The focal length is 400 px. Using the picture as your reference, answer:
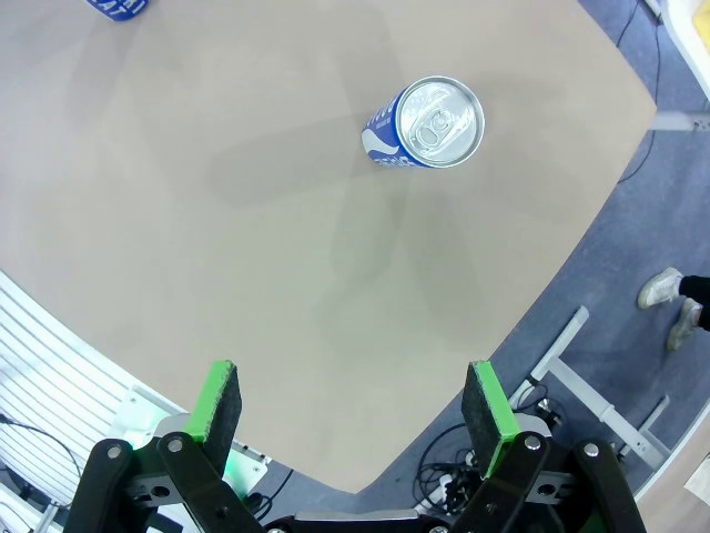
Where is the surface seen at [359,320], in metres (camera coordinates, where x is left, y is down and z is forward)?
(-0.003, 0.044, 0.378)

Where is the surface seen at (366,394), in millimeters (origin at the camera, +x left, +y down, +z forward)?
(-10, 125, 401)

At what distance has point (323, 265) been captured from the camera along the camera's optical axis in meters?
0.359

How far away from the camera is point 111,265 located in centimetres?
33.0

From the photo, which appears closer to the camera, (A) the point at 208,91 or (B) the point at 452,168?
(A) the point at 208,91

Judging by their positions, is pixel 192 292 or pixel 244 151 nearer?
pixel 244 151

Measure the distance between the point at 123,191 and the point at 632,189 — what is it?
173.3 centimetres

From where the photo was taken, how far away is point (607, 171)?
0.372 metres

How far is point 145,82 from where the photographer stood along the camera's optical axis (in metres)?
0.292

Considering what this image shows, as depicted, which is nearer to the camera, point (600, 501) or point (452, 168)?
point (600, 501)

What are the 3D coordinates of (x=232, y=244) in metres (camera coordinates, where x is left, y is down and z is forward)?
(0.110, -0.026, 0.343)

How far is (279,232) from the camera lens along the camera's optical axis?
346 mm

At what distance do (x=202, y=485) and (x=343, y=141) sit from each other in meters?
0.304

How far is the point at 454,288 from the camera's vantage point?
1.254 ft

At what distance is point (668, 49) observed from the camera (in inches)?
48.03

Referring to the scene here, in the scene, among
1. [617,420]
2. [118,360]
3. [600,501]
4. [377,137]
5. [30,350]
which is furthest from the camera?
[617,420]

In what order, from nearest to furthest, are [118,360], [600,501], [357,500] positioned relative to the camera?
[600,501]
[118,360]
[357,500]

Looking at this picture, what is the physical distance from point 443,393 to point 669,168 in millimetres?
1730

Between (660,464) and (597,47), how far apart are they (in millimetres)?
1079

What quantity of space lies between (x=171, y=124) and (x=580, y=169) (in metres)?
0.404

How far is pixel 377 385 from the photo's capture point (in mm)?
400

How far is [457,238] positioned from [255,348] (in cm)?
21.9

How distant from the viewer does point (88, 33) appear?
0.875 ft
